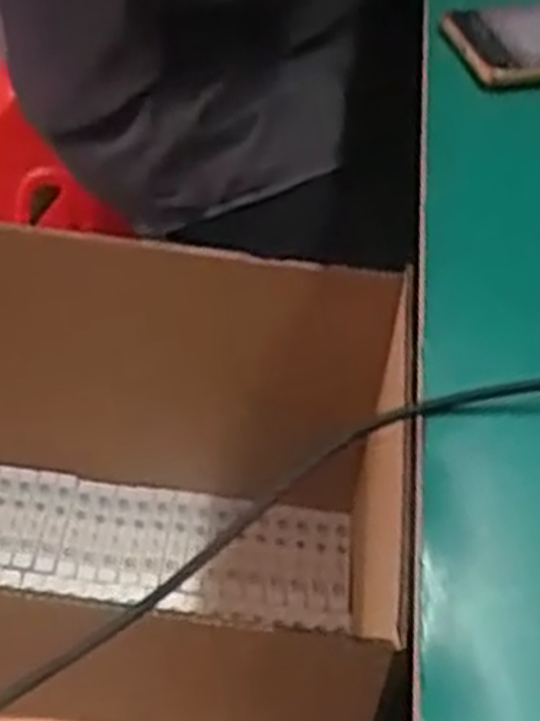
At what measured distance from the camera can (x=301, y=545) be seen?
1.09 metres

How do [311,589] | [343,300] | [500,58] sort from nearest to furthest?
1. [500,58]
2. [343,300]
3. [311,589]

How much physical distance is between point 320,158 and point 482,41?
0.26 m

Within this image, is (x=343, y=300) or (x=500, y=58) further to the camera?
(x=343, y=300)

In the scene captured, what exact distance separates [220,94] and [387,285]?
0.20m

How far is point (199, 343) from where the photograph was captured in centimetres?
99.2

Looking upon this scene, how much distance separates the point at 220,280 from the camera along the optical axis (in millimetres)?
929

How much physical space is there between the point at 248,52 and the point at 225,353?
24.4 cm

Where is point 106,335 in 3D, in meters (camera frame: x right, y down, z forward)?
(-0.143, -0.021, 1.008)

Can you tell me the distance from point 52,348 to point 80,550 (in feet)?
0.67

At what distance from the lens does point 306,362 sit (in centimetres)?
97.2

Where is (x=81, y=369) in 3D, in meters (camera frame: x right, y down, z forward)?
(-0.171, 0.009, 1.046)

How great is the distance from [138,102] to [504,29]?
0.32 m

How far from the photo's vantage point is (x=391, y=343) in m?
0.94

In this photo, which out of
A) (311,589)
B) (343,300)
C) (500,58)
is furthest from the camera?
(311,589)

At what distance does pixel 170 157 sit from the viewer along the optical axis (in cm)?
92.0

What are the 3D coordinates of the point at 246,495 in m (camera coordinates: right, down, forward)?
(-0.023, 0.133, 1.118)

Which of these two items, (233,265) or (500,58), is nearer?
(500,58)

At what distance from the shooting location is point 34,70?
41.58 inches

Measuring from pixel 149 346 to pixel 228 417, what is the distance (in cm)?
10.1

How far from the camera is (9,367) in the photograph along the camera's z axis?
1056mm

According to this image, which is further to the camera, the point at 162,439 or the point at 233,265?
the point at 162,439

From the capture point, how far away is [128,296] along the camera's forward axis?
961 mm
